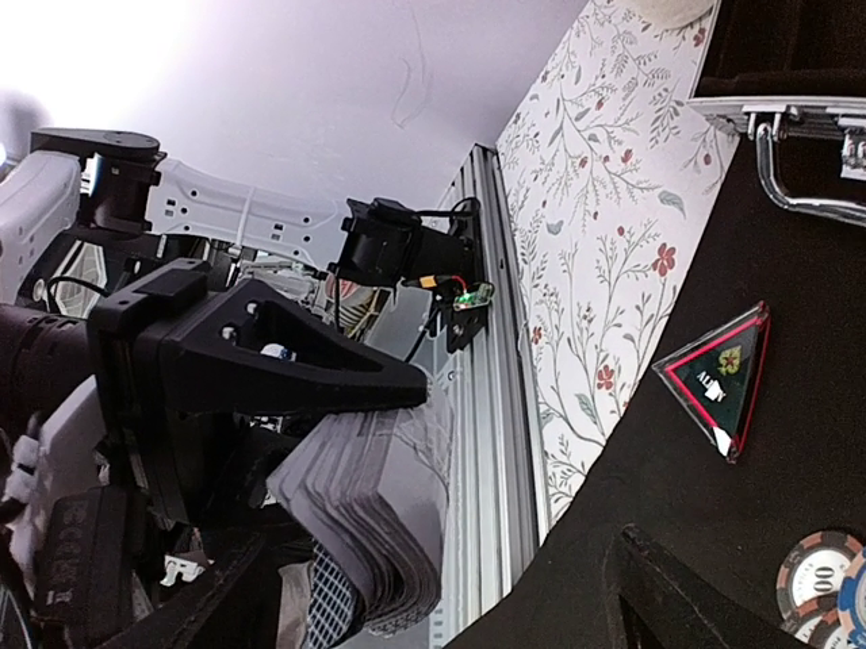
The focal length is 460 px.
Question: how far from the red-edged black triangle at (717, 380) are the gripper tips right now
Tell me briefly.
Answer: Measured at the fingertips, my distance to the red-edged black triangle at (717, 380) is 15.3 centimeters.

